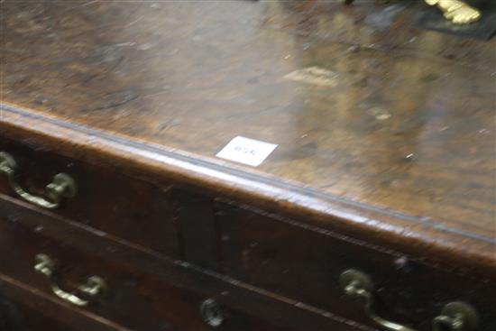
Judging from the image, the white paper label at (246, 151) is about 5.5 centimeters long.
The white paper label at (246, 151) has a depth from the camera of 98.4 centimeters.
